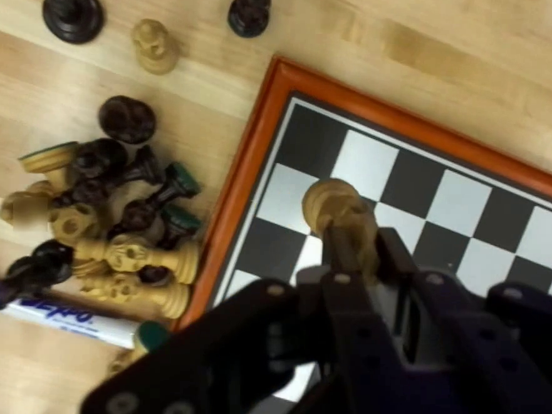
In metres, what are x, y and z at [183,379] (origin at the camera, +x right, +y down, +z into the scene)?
(-0.018, 0.033, 0.087)

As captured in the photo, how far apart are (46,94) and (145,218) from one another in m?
0.108

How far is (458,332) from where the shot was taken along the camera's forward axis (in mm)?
97

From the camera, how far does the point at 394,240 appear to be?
6.10 inches

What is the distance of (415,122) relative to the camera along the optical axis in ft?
1.102

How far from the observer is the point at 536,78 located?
35.9 centimetres

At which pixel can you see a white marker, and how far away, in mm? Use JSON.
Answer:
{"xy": [79, 322], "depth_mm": 313}

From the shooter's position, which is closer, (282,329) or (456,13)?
(282,329)

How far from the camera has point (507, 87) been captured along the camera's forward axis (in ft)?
1.171

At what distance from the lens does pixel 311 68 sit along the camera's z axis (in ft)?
1.098

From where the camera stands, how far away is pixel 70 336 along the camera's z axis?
33.0cm

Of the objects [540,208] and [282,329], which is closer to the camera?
[282,329]

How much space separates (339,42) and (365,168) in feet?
0.310

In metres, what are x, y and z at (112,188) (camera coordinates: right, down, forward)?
(-0.107, -0.012, 0.301)

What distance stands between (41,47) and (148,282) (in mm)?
174

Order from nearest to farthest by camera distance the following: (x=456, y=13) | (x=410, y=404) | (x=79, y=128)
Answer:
(x=410, y=404) < (x=79, y=128) < (x=456, y=13)

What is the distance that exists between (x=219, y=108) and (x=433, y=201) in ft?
0.564

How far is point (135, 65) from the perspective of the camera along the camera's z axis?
1.048 ft
